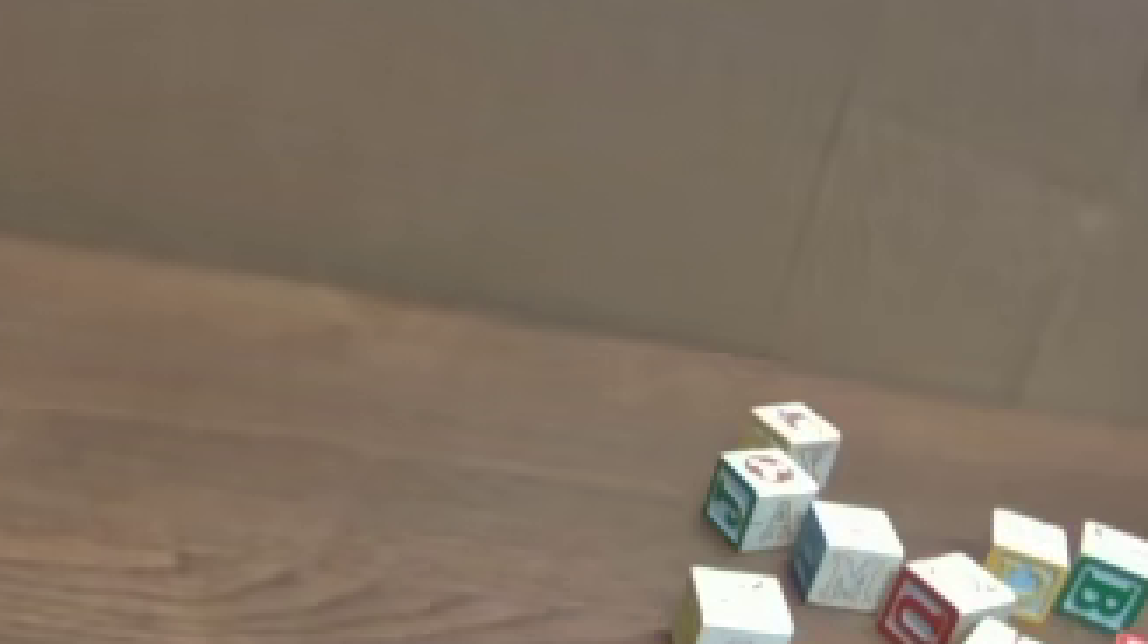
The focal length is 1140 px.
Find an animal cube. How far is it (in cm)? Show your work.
Pixel: (733, 624)
Opposite edges: (677, 624), (788, 639)
Size in the image = √((788 - 677)² + (639 - 624)²) = 112 px
Physical size ≈ 3.6 cm
Depth = focal length × physical size / size in the image = 1140 × 3.6 / 112 = 36.6 cm
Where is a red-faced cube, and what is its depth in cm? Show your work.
Pixel: (950, 596)
Opposite edges: (904, 568), (969, 633)
Size in the image = √((969 - 904)² + (633 - 568)²) = 92 px
Physical size ≈ 3.1 cm
Depth = focal length × physical size / size in the image = 1140 × 3.1 / 92 = 38.4 cm
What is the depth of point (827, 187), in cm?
58.3
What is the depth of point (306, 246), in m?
0.606
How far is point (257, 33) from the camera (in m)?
0.550
